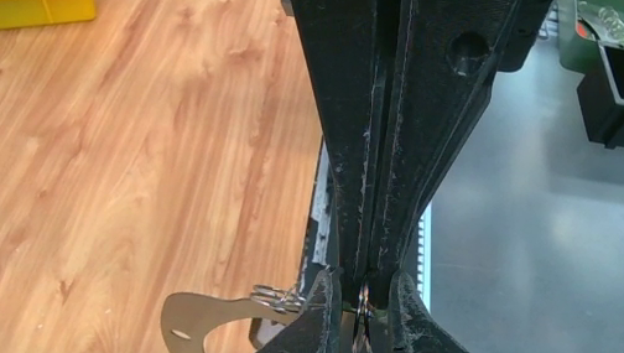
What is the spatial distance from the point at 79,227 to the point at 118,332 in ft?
0.386

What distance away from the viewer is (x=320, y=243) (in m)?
0.551

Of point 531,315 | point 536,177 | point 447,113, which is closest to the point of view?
point 447,113

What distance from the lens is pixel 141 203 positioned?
55.7 centimetres

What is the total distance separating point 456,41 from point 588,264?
0.546 meters

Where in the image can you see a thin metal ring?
(363, 321)

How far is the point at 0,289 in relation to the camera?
0.491 meters

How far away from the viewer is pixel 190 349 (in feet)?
0.709

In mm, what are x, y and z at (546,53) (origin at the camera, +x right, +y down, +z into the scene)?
(350, -183, 780)

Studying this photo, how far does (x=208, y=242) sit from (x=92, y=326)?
4.96 inches

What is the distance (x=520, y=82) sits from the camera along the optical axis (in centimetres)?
73.3

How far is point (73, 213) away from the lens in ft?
1.782

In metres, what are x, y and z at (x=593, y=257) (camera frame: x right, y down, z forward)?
(0.317, 0.090, 0.566)

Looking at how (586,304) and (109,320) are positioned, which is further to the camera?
(586,304)

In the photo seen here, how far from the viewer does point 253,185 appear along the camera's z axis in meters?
0.585

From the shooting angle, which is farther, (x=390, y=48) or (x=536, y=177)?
(x=536, y=177)

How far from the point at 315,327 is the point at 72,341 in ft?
1.429

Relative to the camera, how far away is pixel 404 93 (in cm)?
11.4
